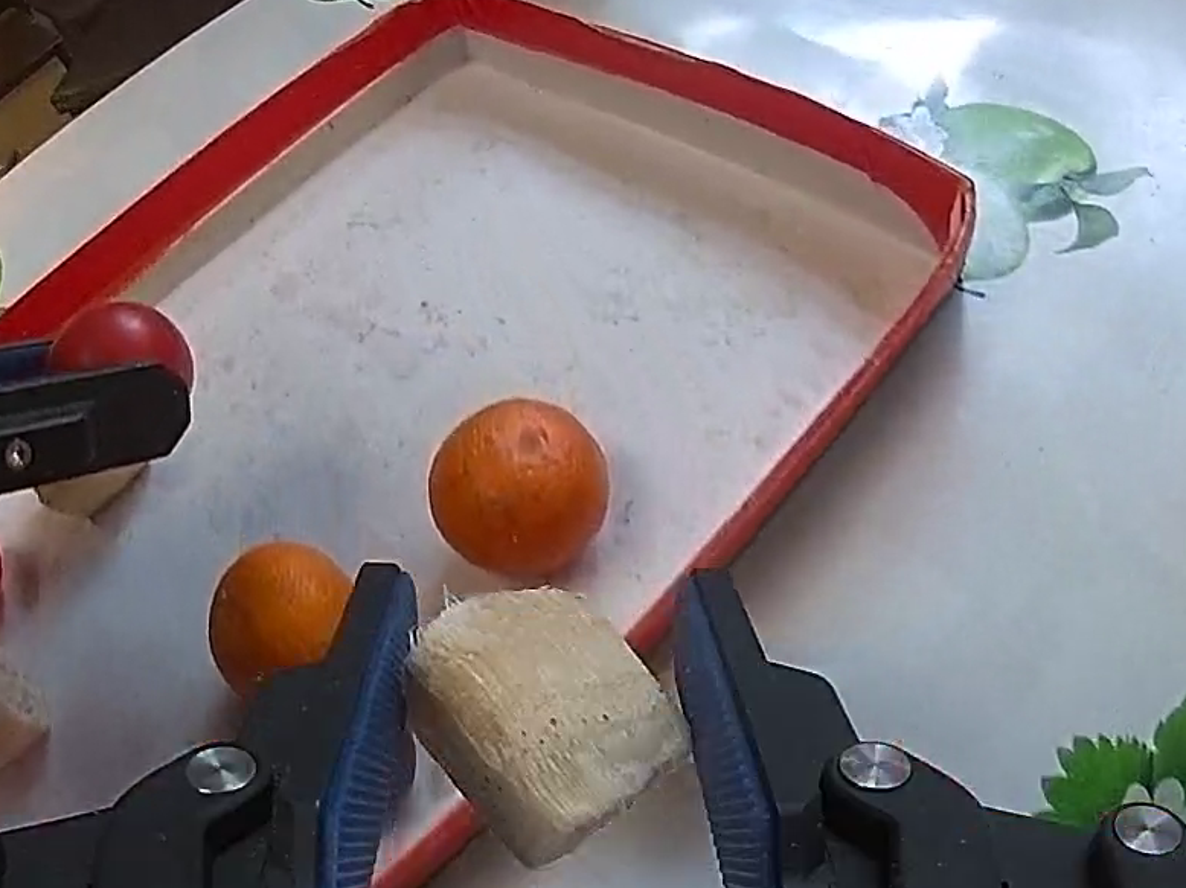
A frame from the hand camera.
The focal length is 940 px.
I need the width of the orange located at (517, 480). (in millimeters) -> Roughly 36 mm.
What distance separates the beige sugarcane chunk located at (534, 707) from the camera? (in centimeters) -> Roughly 10.2 cm.
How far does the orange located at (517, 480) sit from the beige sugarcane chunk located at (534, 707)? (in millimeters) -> Roughly 79 mm.
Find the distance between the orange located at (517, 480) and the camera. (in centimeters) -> Roughly 17.9 cm.
